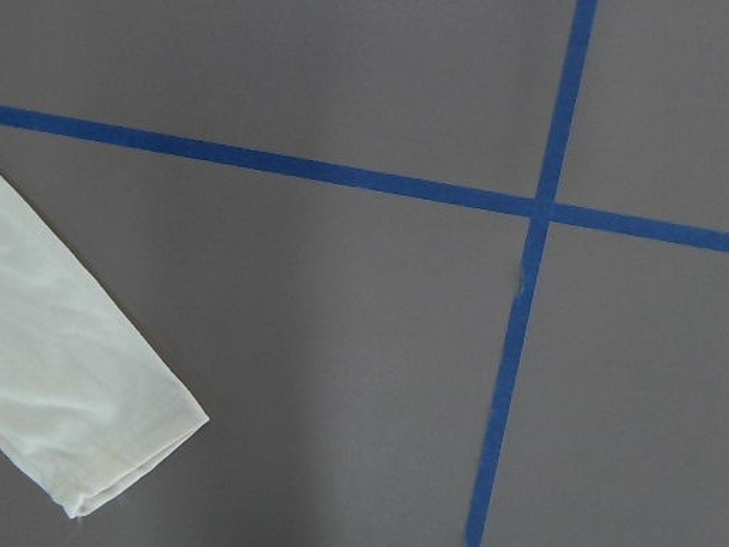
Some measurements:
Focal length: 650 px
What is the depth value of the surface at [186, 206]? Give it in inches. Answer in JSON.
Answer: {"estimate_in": 13.4}
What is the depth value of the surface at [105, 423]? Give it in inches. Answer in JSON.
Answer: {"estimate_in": 13.8}
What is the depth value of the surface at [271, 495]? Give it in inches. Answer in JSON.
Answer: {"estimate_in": 14.1}
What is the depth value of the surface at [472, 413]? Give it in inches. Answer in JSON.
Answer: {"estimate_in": 13.8}
